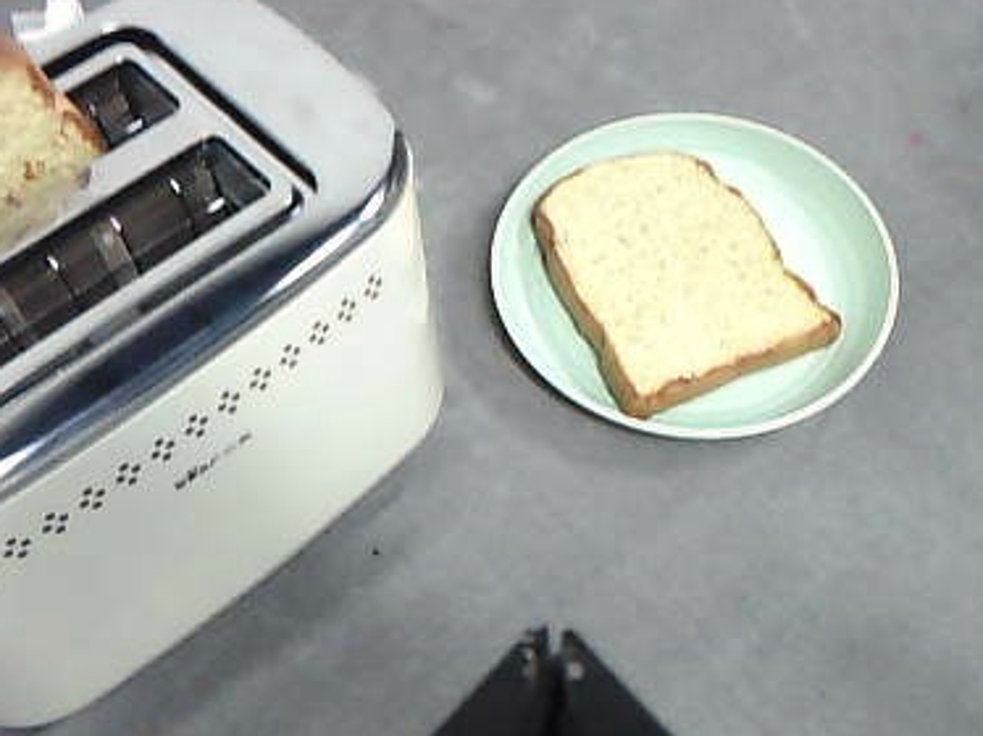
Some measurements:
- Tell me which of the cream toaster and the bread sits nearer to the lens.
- The cream toaster.
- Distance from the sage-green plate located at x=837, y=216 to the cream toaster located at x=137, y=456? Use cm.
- About 39.7cm.
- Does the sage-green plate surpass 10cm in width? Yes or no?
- Yes.
